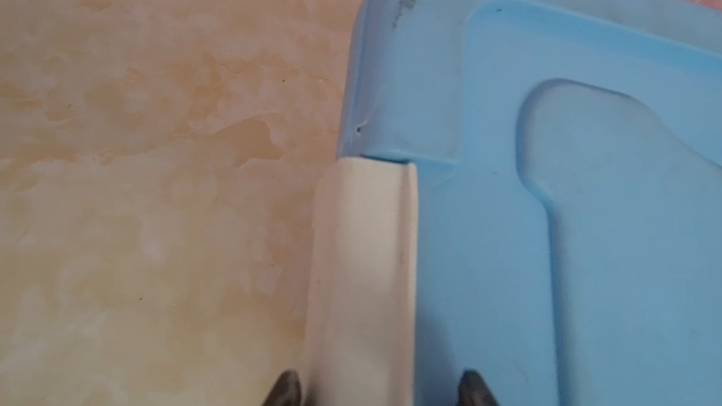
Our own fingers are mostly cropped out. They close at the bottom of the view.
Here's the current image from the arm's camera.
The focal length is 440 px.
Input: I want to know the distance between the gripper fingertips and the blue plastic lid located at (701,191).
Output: 0.120 meters
